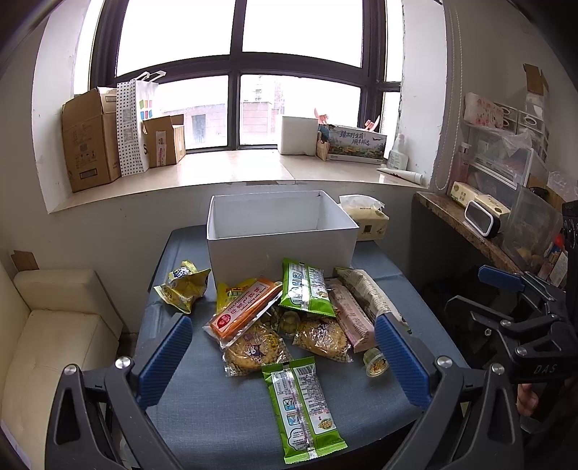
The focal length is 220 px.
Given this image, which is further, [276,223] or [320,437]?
[276,223]

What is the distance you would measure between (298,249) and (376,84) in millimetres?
1119

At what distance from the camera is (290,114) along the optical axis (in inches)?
39.50

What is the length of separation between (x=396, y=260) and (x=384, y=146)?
542 millimetres

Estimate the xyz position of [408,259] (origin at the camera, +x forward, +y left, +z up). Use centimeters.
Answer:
(91.8, -57.0, -4.3)

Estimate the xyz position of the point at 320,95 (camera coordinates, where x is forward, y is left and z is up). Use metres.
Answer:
(0.962, -0.187, 0.826)

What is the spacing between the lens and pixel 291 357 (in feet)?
0.992

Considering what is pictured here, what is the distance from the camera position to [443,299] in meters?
1.018

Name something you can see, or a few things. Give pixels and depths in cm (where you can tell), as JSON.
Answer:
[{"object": "large dark-framed window", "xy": [238, 72]}, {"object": "brown shelf", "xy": [466, 228], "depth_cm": 49.7}, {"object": "cream sofa", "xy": [54, 325]}, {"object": "white box", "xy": [298, 136], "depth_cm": 88.0}]

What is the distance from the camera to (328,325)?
0.349 meters

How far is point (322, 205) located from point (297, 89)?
0.790 metres

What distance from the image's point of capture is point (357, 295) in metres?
0.402

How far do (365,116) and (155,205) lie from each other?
112.2 cm

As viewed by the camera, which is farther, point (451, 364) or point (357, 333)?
point (357, 333)

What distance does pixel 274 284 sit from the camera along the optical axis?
0.361 meters

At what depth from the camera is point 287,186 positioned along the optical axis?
2.043 ft

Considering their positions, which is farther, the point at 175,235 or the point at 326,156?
the point at 326,156

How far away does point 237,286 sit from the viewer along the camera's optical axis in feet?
1.340
